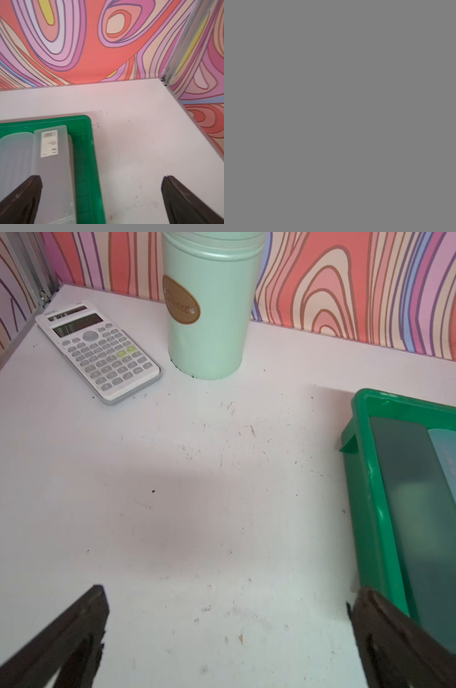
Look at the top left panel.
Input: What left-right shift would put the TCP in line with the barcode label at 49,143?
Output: left by 12.2 cm
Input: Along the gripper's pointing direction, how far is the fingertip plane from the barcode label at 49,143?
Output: 15.1 cm
